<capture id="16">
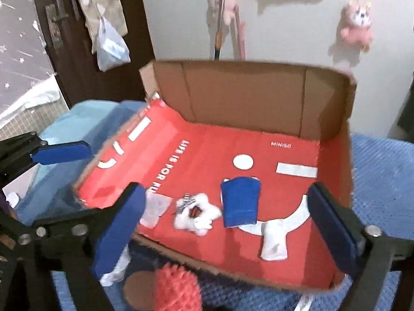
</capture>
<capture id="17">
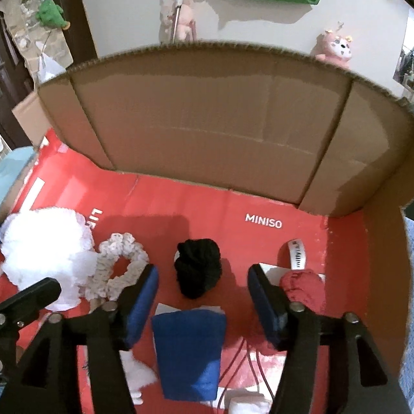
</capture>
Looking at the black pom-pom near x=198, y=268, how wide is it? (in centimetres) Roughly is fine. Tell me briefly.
The width of the black pom-pom near x=198, y=268 is 3 centimeters.
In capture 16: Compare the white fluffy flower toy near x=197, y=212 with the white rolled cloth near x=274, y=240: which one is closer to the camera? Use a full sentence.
Of the white fluffy flower toy near x=197, y=212 and the white rolled cloth near x=274, y=240, the camera is closer to the white rolled cloth.
